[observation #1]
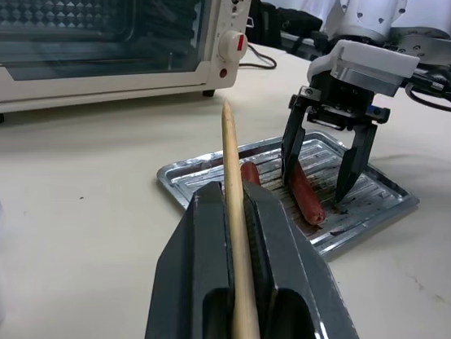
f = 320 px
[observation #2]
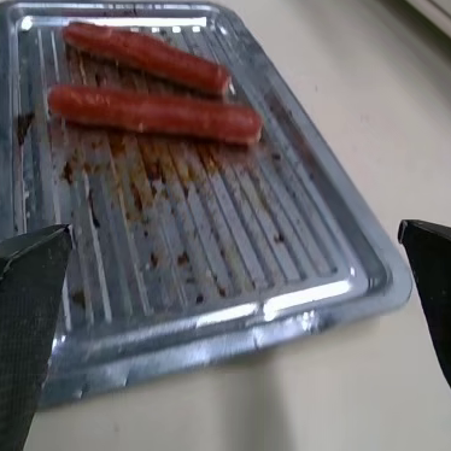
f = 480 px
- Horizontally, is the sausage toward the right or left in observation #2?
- left
